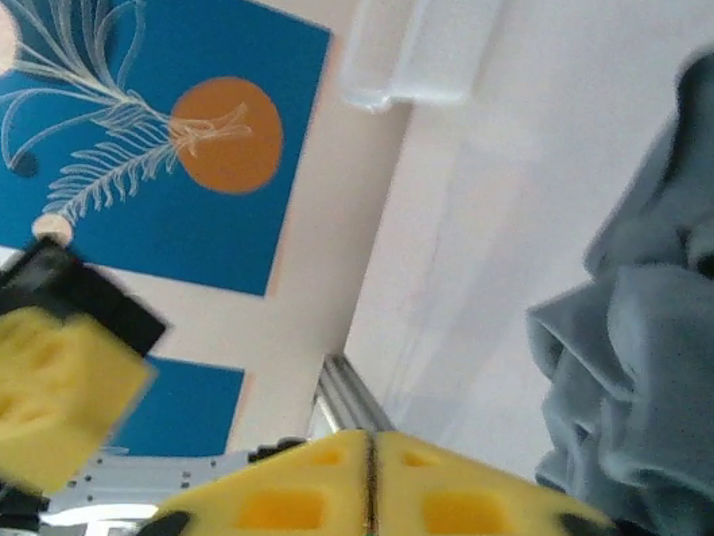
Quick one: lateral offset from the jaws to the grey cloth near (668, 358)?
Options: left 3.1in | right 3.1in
right 3.1in

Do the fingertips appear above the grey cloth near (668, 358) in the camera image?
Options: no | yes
no

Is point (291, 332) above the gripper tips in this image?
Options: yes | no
yes

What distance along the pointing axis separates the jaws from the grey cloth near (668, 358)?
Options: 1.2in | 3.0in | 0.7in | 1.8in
1.8in

